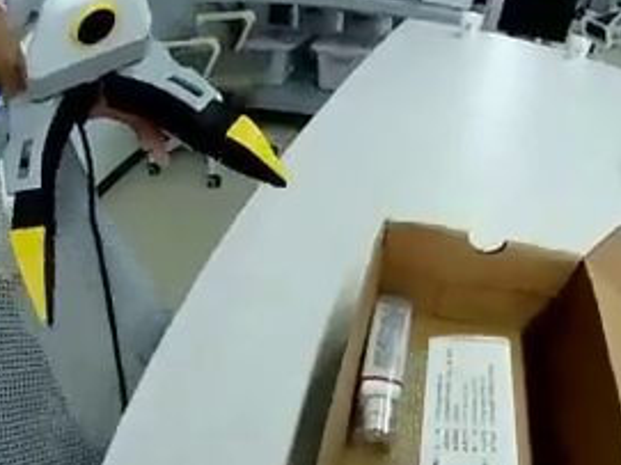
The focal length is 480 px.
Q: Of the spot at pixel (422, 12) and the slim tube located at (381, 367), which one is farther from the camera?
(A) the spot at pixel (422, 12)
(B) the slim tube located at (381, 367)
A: A
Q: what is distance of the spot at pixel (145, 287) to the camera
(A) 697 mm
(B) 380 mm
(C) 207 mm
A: B
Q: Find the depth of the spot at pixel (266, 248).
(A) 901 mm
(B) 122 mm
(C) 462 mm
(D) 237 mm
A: C
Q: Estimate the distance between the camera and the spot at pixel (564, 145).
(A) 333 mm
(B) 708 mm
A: B
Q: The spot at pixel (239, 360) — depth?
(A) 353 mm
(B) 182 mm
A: A
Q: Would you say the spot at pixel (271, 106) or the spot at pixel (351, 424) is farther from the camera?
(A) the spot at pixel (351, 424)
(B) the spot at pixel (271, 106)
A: B
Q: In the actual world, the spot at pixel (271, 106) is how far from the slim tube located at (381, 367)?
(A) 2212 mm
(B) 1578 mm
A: A
